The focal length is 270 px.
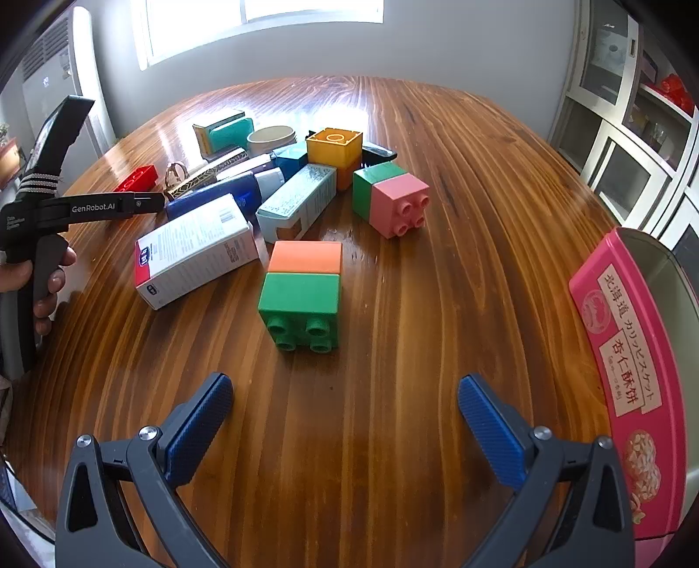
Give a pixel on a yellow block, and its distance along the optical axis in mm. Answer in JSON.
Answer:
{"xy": [335, 147], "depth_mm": 165}

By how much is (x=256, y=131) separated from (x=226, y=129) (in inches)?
1.33

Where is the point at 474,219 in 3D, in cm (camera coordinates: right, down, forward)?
(10.1, -6.1, 18.5)

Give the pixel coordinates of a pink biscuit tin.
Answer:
(629, 350)

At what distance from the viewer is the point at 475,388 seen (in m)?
0.094

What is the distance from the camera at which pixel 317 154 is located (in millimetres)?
175

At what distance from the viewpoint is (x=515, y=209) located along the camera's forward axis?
19.8cm

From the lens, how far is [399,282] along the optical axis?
5.88 inches

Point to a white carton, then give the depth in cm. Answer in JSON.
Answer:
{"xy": [197, 249], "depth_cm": 13.0}

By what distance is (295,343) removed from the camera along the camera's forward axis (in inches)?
4.77

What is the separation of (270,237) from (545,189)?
0.999ft

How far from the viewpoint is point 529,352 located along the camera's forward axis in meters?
0.123

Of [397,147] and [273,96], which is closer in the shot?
[397,147]

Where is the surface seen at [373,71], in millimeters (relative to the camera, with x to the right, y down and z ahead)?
(136, -1047, 903)

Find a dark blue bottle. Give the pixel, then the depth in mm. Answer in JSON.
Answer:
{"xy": [209, 196], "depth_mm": 162}

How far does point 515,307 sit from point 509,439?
0.101 metres

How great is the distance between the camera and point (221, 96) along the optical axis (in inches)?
20.06

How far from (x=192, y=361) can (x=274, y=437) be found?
0.059 metres

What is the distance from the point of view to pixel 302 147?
18.3cm

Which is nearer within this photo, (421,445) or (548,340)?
(421,445)

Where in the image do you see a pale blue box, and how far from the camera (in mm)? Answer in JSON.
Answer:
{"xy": [297, 199], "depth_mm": 154}

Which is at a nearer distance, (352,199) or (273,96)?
(352,199)
